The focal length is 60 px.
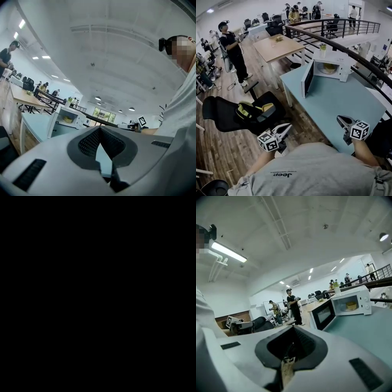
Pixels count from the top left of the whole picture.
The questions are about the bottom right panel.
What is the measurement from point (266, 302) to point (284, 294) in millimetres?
2015

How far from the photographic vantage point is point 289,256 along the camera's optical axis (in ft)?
7.731

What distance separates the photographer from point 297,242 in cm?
225.9

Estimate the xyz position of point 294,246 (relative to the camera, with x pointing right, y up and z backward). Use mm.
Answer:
(15, 2110, -2294)

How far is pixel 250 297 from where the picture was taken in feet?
9.162

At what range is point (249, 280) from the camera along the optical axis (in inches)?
108.68

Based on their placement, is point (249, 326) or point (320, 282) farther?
point (320, 282)

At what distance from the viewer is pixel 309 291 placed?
518.6cm

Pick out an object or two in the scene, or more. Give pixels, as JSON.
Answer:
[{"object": "container", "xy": [350, 305]}]

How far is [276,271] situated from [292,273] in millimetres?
700

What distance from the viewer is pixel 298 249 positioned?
7.463 ft

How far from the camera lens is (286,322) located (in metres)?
3.399

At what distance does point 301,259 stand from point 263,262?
181.9cm

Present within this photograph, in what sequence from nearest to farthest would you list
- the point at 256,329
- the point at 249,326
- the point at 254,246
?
the point at 249,326
the point at 256,329
the point at 254,246

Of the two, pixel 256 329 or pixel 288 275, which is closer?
pixel 256 329

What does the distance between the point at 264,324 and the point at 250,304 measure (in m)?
2.333

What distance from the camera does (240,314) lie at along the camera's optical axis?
206.3cm

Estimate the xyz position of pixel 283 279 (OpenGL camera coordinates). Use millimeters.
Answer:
(-435, 636, -2475)
